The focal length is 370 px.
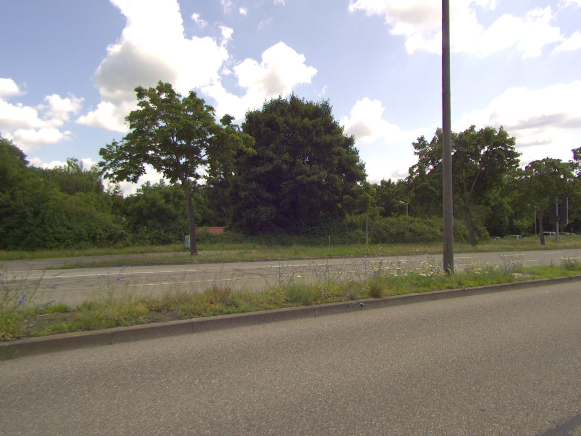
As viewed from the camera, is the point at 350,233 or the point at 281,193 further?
the point at 350,233

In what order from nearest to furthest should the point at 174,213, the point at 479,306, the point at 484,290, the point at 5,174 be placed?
the point at 479,306 < the point at 484,290 < the point at 5,174 < the point at 174,213

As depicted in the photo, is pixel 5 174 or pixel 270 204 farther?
pixel 270 204

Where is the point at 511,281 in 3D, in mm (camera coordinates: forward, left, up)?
(9149, -5440, -1513)

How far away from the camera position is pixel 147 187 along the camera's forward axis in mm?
26661

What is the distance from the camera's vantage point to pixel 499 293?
26.2ft

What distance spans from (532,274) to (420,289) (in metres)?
4.70

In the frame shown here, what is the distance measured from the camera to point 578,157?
4573cm

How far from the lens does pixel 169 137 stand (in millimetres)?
18403

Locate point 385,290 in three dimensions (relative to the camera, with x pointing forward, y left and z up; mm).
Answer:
(7017, -1812, -1329)

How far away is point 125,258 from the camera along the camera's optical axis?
1737 centimetres

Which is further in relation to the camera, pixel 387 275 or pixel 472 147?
pixel 472 147

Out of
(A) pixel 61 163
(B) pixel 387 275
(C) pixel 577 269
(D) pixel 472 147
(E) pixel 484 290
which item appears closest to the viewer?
(B) pixel 387 275

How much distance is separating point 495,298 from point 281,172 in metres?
22.1

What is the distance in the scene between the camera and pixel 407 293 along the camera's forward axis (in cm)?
715

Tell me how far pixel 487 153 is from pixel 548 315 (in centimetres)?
2728

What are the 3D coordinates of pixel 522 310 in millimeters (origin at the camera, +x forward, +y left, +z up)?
(6544, -4090, -1563)

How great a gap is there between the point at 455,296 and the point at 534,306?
1.33m

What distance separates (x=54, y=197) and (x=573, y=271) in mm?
24610

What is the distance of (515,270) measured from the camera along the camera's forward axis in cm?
1095

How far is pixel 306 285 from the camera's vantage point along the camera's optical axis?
263 inches

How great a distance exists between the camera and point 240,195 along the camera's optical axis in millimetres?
32620

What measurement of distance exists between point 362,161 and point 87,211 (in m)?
22.8
